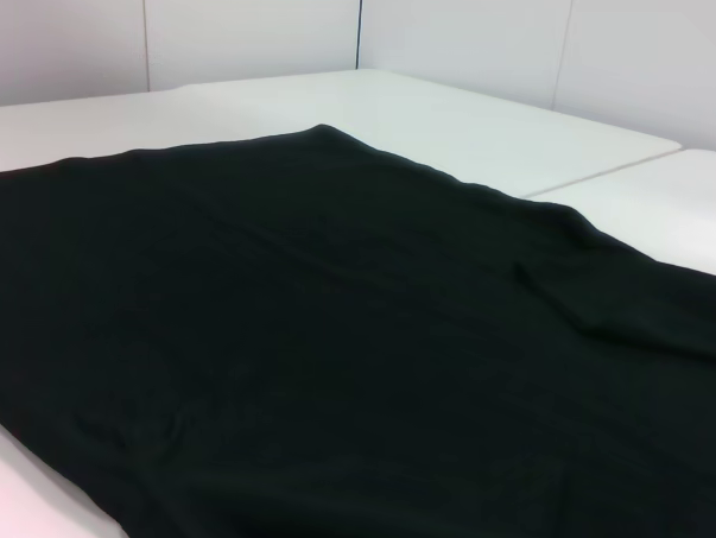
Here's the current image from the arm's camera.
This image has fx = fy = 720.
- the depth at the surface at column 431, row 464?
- ~13.2 inches
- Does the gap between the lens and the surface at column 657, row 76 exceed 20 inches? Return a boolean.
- true
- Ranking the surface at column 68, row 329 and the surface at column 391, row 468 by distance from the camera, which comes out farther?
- the surface at column 68, row 329
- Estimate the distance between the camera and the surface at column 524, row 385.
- ~15.8 inches
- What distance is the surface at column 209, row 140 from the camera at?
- ~30.8 inches
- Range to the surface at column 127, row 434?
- ~13.3 inches
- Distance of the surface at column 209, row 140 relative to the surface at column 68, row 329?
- ~15.9 inches
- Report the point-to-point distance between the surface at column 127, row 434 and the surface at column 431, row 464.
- ~5.6 inches
